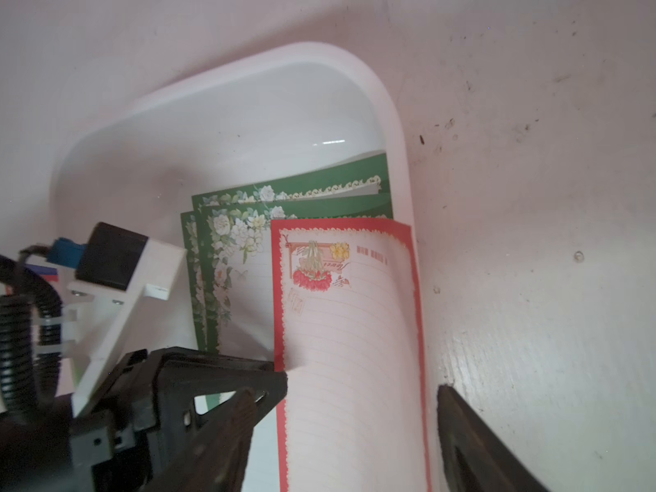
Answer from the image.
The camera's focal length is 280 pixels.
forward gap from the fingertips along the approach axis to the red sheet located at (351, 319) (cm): 9
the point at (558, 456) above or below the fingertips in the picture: below
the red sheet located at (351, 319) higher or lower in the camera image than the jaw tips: higher
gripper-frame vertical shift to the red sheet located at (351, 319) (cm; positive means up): -4
